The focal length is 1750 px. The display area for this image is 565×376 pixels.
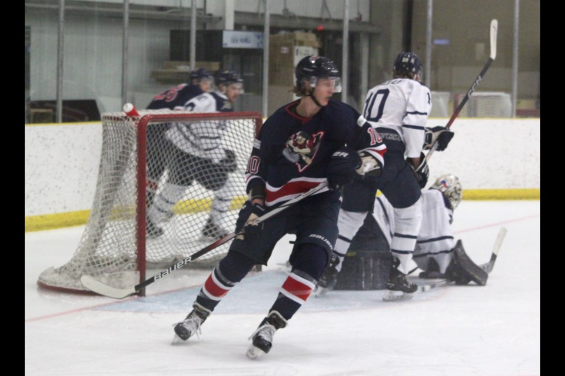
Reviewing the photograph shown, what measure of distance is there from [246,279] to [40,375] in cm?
337

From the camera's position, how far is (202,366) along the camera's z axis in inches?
230

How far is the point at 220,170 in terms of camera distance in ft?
33.0

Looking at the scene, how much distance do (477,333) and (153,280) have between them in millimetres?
1319

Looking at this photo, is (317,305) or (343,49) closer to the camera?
(317,305)

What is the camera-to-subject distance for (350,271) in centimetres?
845

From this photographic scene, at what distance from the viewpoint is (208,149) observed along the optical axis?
9789 mm

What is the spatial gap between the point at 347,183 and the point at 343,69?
31.9 feet

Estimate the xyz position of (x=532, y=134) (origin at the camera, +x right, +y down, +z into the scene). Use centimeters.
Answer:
(219, -47, 1538)

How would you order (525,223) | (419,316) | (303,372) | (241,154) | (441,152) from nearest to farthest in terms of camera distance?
(303,372) < (419,316) < (241,154) < (525,223) < (441,152)

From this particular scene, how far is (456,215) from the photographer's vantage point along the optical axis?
13484 millimetres

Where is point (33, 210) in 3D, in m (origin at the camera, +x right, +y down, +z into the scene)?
(-1.63, 0.15, 11.45)

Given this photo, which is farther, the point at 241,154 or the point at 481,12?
the point at 481,12

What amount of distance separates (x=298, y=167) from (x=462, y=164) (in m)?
9.02

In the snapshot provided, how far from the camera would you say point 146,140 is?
29.6 ft

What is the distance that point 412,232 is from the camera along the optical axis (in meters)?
8.11

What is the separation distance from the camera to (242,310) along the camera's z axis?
7.59 metres

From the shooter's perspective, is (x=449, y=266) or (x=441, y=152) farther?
(x=441, y=152)

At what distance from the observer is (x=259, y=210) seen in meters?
6.15

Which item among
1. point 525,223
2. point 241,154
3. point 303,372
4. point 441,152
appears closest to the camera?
point 303,372

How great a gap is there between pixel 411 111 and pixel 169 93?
312cm

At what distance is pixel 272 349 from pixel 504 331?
113 centimetres

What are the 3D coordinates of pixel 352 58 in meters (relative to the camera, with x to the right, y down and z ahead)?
(0.64, -1.17, 15.87)
